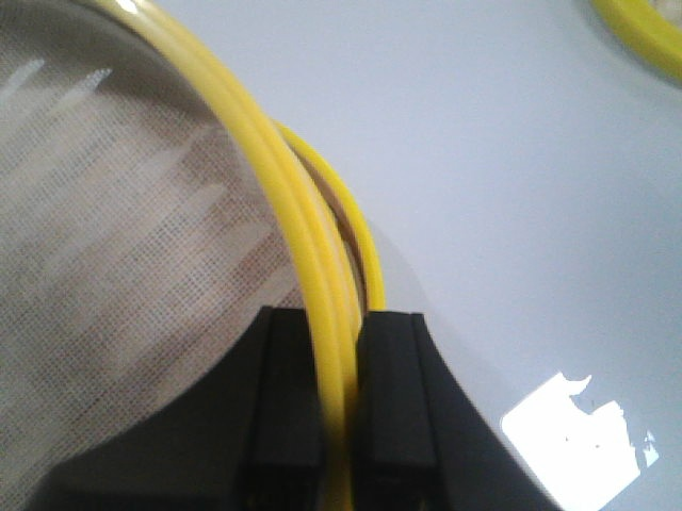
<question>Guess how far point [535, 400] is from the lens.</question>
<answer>About 0.270 metres.</answer>
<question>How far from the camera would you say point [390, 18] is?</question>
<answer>About 0.335 metres.</answer>
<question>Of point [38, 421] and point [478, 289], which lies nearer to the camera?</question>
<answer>Point [38, 421].</answer>
